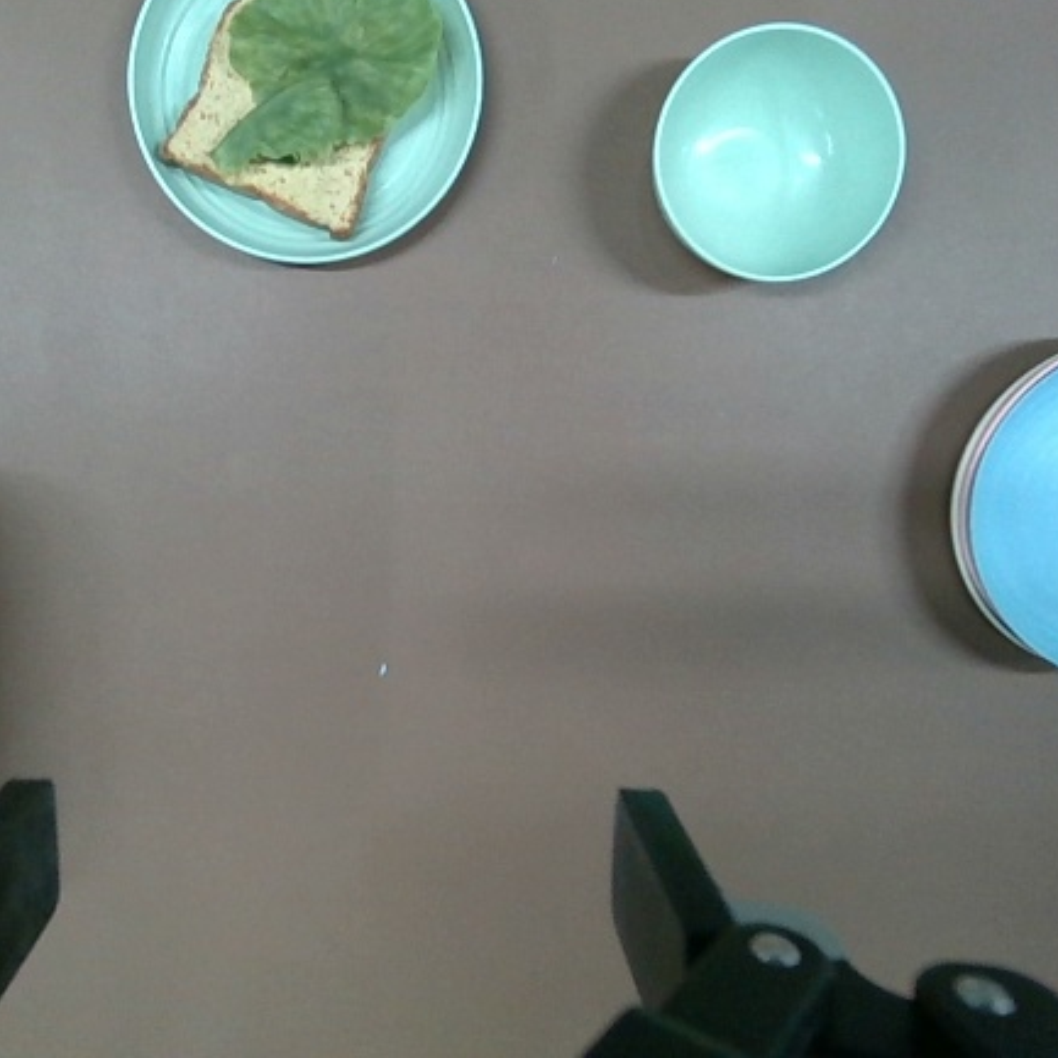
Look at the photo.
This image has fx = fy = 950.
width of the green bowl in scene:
13 cm.
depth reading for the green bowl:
54 cm.
